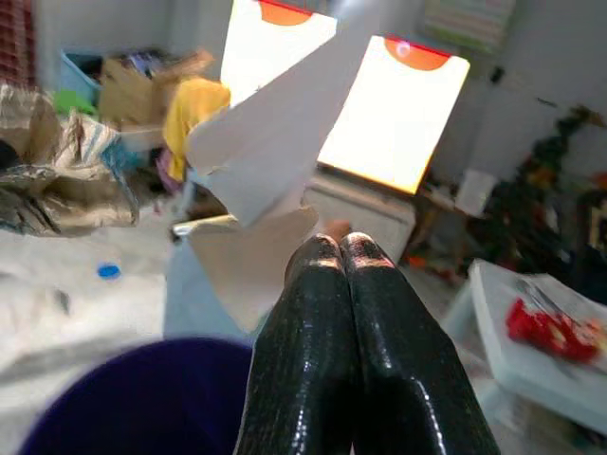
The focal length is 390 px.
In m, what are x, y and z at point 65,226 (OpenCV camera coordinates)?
(-0.129, 0.001, 0.209)

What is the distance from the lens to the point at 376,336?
6.0 cm

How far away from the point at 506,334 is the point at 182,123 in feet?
4.04

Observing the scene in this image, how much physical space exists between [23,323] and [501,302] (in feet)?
4.02

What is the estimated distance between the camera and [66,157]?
9.20 inches

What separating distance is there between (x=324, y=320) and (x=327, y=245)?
0.03 meters

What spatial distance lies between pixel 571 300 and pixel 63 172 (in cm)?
120.3

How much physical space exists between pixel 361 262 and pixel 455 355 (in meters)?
0.02

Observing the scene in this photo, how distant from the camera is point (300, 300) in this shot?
0.06m

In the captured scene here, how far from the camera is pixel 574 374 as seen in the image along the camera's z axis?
0.82 meters

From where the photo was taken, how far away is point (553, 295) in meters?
1.03

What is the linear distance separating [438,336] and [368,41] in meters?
0.12

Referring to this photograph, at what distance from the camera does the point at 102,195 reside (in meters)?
0.22

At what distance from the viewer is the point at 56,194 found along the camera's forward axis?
212mm

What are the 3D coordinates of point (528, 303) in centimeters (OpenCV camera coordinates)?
(55.0, 19.7, 95.0)

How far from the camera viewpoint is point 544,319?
0.84 meters

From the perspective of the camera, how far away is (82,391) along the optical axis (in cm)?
36.0

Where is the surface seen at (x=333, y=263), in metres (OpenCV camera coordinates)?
(0.006, 0.008, 0.075)
